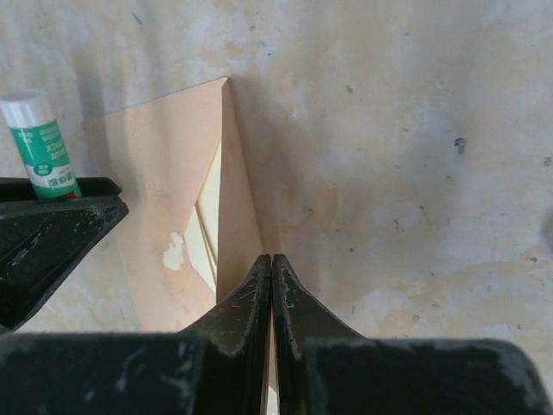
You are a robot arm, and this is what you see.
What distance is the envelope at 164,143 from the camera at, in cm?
19.3cm
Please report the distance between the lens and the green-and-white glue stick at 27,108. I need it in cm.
16.0cm
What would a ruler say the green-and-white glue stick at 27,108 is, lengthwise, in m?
0.050m
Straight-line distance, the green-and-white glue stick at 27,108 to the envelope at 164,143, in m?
0.060m
